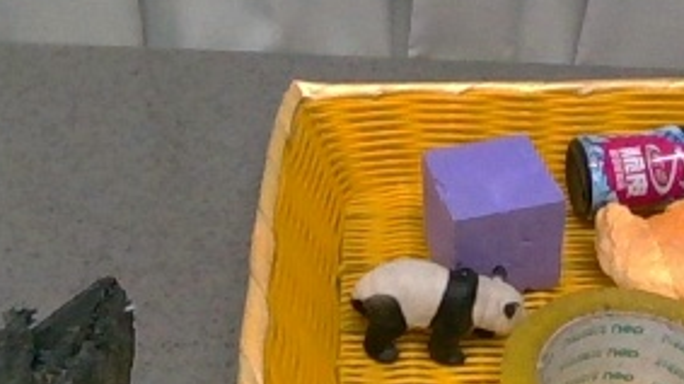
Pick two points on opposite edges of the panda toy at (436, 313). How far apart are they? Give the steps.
Real span ~ 4.7 cm
Edge pixels: (435, 360), (439, 264)
Span in pixels = sqrt((439 - 435)**2 + (360 - 264)**2) = 96 px
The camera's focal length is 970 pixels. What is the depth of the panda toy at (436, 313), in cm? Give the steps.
Distance from the camera = focal length * real span / span in pixels = 970 * 4.7 / 96 = 47.5 cm
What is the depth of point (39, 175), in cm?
57.3
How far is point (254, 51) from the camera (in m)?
0.712
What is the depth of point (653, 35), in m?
0.705
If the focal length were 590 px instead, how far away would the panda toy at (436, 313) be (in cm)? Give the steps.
Distance from the camera = focal length * real span / span in pixels = 590 * 4.7 / 96 = 28.9 cm
